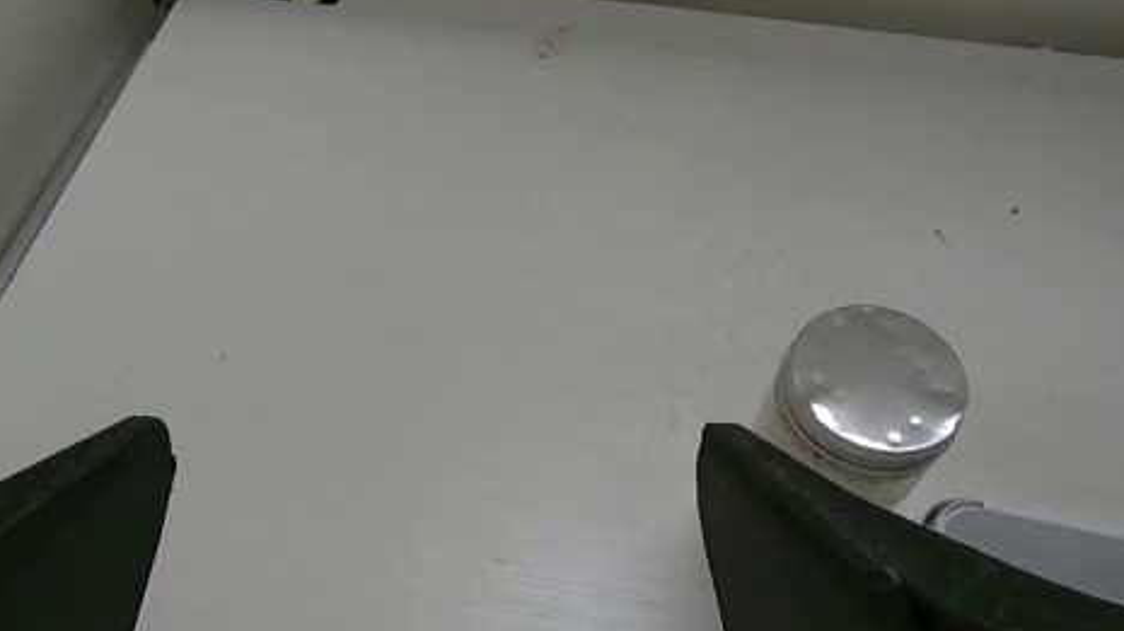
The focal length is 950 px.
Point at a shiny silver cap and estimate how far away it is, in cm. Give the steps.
Location: (873, 395)
Edges: (789, 348), (956, 432)
Size in pixels = √((956 − 789)² + (432 − 348)²) = 187 px
True size ≈ 5.6 cm
Depth = focal length × true size ÷ size in pixels = 950 × 5.6 ÷ 187 = 28.4 cm
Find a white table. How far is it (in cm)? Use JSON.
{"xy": [482, 182], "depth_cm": 56.1}
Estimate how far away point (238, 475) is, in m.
0.463
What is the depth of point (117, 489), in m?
0.129
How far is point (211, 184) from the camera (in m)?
0.568
